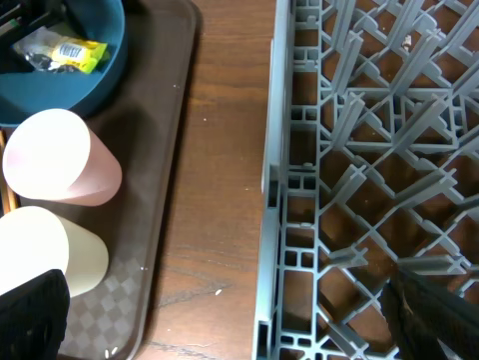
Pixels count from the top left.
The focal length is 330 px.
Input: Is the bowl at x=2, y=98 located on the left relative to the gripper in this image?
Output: Yes.
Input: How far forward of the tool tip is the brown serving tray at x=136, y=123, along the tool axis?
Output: 0.270 meters.
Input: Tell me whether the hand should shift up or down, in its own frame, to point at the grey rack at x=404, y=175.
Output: Down.
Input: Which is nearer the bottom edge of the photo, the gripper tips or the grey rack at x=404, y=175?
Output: The gripper tips.
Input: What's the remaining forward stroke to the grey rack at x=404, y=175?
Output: 0.193 meters.
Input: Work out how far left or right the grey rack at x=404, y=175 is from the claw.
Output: Right by 0.163 meters.
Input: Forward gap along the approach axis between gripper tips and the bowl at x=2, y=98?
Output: 0.304 meters.
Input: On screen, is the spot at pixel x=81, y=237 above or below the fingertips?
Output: Above.
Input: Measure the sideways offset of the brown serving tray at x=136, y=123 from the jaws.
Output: Left by 0.093 meters.
